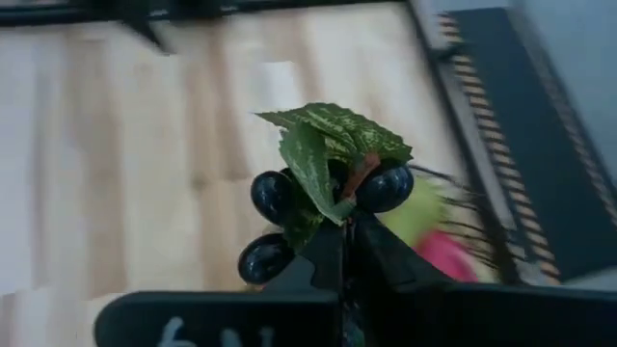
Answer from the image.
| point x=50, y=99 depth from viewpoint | 43.2 centimetres |
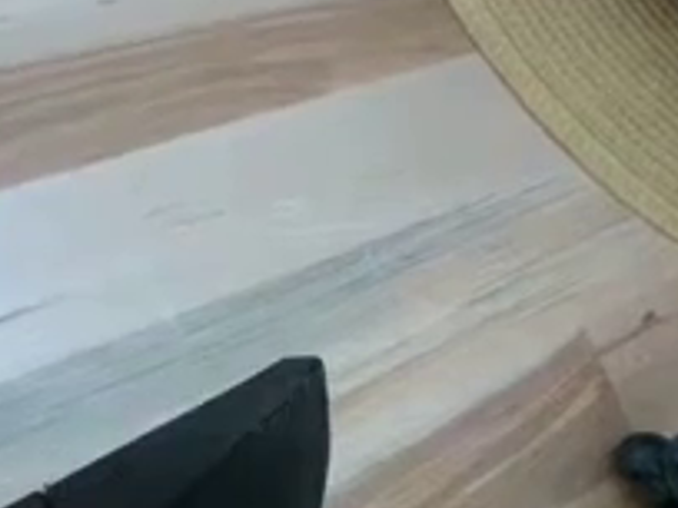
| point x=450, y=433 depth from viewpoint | 29.2 centimetres |
